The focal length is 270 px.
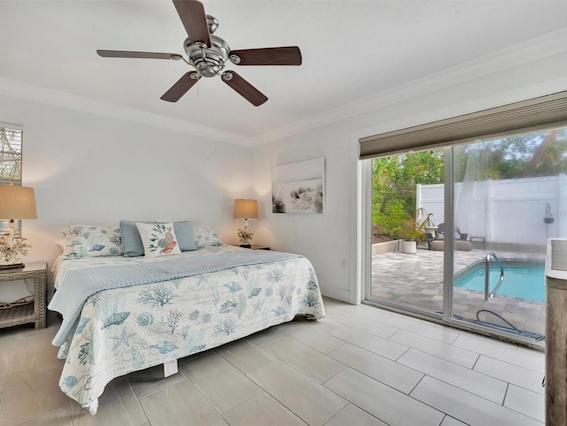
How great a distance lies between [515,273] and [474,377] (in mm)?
1146

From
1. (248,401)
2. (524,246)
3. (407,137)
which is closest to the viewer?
(248,401)

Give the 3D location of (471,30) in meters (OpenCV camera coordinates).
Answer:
(1.35, -1.32, 2.00)

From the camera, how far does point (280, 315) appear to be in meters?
2.50

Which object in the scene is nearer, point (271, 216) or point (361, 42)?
point (361, 42)

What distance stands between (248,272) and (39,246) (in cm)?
239

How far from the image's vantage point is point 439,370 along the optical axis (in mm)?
1954

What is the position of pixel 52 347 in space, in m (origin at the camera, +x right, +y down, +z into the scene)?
(-1.92, 1.11, 2.11)

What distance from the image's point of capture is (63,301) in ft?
6.02

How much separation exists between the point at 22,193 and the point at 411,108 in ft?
12.7

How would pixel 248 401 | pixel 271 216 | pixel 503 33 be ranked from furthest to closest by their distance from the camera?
pixel 271 216 → pixel 503 33 → pixel 248 401

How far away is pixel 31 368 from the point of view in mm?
1810

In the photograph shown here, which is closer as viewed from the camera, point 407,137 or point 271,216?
point 407,137

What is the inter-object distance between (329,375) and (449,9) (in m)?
2.57

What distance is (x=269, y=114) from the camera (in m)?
3.59

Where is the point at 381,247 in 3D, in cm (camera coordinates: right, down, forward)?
(122, 43, 340)

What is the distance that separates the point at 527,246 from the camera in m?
2.42

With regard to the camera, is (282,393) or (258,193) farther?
(258,193)

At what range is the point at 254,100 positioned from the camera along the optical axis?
7.53 feet

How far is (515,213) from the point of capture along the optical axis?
2.47 m

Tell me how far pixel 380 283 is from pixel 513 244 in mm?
1396

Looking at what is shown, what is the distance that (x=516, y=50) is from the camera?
222 cm

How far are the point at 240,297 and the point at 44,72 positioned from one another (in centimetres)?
280
